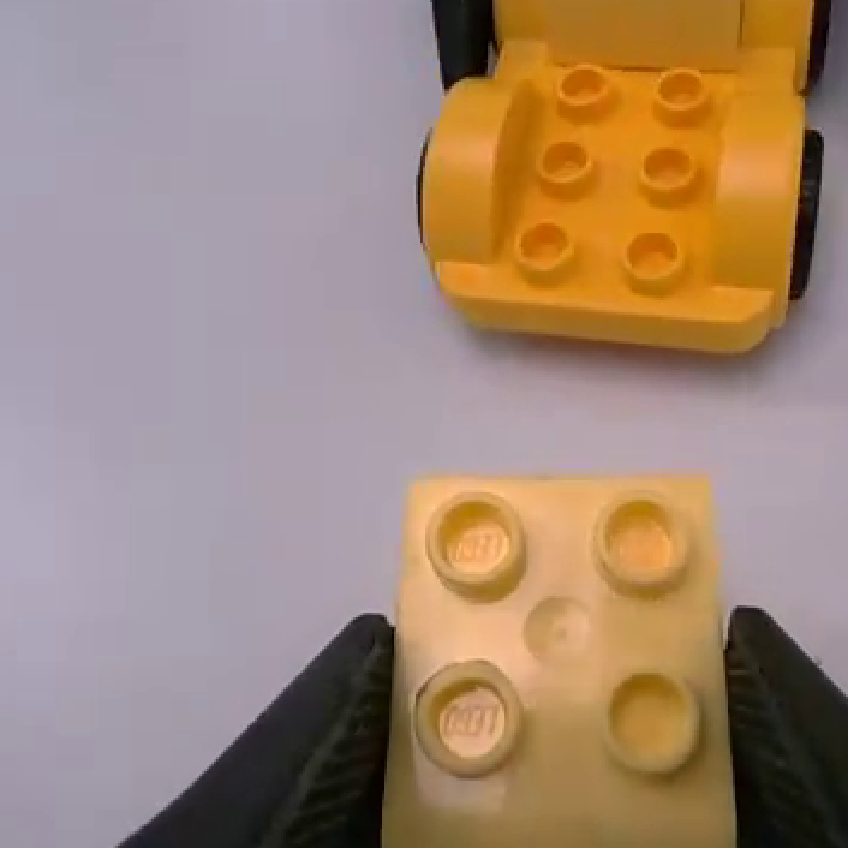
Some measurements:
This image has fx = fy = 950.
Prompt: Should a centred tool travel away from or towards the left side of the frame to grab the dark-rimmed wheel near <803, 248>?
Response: Away from

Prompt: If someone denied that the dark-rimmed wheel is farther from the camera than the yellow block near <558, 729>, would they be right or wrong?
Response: Wrong

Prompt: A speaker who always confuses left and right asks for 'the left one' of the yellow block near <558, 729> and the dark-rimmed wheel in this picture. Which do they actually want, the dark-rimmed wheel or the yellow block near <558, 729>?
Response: The dark-rimmed wheel

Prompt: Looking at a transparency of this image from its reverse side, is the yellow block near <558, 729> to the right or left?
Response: Left

